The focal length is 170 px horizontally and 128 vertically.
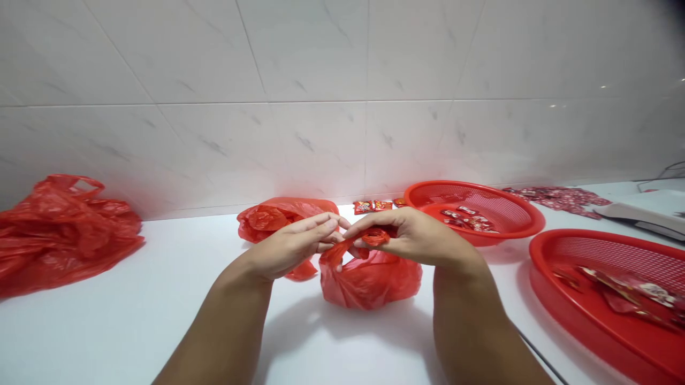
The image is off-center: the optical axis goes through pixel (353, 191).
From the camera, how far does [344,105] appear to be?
17.65 inches

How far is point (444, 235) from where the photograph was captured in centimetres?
17.6

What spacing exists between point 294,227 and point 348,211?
0.448 metres

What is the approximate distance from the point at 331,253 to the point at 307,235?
5.3cm

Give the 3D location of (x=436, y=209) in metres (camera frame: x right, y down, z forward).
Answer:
(0.310, 0.088, 0.630)

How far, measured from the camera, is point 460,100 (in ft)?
1.580

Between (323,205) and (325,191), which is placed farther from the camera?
(325,191)

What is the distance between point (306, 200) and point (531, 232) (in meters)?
0.598

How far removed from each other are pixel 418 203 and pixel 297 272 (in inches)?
20.26

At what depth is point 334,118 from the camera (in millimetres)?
464

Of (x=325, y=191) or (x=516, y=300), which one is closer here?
(x=516, y=300)

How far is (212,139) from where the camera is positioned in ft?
1.510

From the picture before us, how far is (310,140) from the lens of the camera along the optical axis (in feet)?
1.631

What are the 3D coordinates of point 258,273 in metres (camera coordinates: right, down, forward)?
(-0.099, 0.113, 0.177)

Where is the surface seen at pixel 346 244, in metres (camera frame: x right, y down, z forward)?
(-0.008, 0.089, 0.214)

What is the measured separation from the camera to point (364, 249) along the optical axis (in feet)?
0.695

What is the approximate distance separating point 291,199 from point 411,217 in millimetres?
419

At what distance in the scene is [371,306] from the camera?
0.887 feet

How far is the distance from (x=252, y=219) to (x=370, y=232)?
1.116ft

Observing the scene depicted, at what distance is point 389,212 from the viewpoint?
19.4 centimetres
